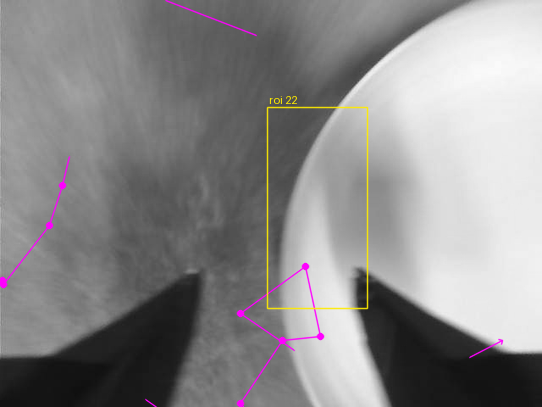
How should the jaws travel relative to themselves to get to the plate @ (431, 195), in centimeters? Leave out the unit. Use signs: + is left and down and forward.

[-6.8, -1.6, 4.6]

